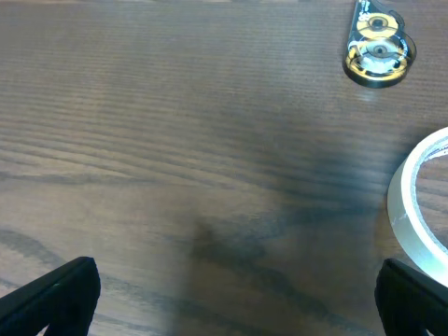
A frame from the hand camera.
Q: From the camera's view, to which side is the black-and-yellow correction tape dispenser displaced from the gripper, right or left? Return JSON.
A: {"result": "right"}
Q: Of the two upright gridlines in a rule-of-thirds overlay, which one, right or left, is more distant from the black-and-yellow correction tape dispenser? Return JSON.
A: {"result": "left"}
